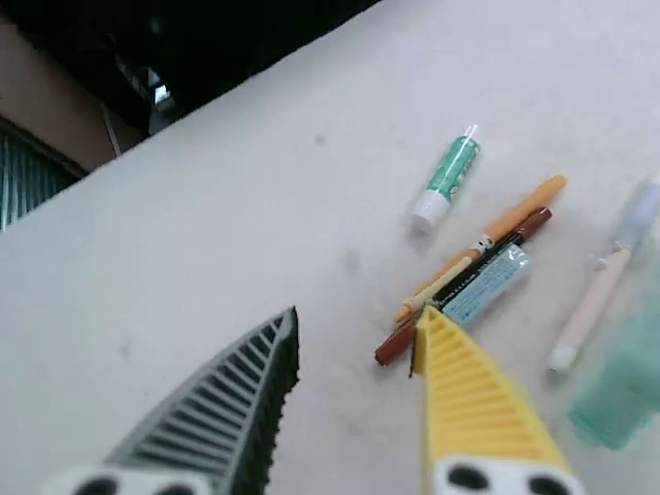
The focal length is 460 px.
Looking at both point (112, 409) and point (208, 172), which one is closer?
point (112, 409)

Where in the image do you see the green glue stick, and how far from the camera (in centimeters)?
(446, 180), 30.4 centimeters

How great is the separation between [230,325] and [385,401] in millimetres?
119

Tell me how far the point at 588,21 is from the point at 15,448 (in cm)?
52.5

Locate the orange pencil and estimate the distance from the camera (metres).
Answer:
[510, 219], 0.287 metres

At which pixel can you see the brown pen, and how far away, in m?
[390, 349], 0.266 m

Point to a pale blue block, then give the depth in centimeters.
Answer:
[485,289], 26.2 centimeters

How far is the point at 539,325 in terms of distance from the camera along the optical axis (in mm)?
258

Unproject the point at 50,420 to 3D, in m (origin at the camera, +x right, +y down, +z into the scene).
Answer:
(-0.198, 0.120, 0.330)

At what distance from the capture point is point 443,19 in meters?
0.40

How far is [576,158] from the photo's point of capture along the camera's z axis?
11.87 inches

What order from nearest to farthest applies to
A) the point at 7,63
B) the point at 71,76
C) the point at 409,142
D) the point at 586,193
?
the point at 586,193 < the point at 409,142 < the point at 7,63 < the point at 71,76

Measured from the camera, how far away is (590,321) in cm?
24.7

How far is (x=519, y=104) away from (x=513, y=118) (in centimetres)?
1.3

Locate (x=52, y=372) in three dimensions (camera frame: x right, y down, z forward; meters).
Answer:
(-0.208, 0.092, 0.349)

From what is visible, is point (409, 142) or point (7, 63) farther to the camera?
point (7, 63)

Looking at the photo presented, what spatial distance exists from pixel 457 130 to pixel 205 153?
21.6 centimetres

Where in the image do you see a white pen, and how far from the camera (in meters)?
(590, 309), 0.250 meters

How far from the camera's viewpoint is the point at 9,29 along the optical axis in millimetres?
1073

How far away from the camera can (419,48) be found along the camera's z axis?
0.40m

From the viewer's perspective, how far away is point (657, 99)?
1.000 ft

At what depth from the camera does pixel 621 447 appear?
21.4cm
